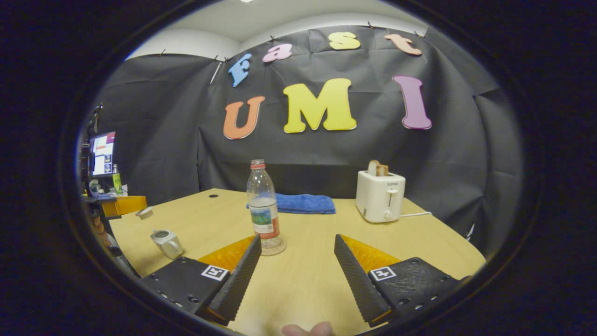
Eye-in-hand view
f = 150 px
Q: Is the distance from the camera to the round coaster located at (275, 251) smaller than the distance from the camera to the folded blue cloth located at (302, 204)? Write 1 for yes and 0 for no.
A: 1
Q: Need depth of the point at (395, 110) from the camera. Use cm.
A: 51.0 cm.
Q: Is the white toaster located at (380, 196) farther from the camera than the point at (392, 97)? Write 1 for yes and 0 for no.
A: 0
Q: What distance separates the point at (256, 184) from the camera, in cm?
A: 29.0 cm.
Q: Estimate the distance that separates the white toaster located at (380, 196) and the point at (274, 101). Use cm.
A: 77.5 cm.
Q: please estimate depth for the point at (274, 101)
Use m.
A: 0.764 m.
